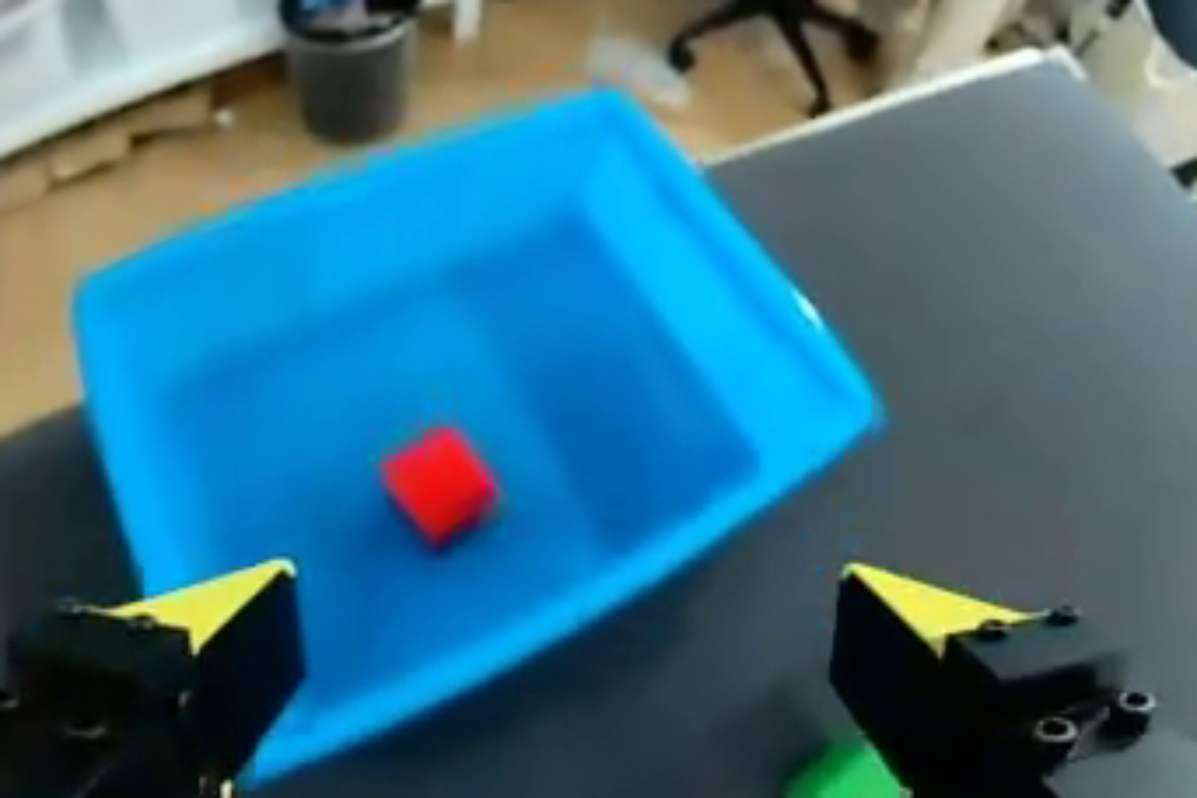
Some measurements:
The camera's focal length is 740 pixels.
The distance between the camera and the red cube @ (442, 484) comes out to 237 mm.
The distance between the camera and the blue plastic box @ (246, 369) comes out to 274 mm.
The distance between the camera and the green cube @ (845, 792) comes out to 199 mm.
To fit around the red cube @ (442, 484), the fingers should spread 33 mm.
